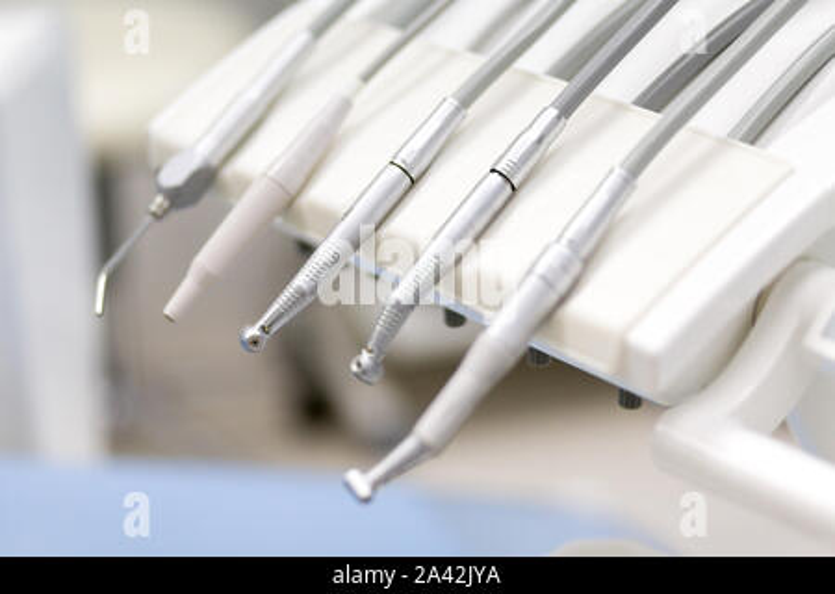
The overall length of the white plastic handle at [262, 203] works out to 0.13 m.
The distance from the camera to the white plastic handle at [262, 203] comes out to 0.77 m.
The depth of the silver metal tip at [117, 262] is 0.79 m.
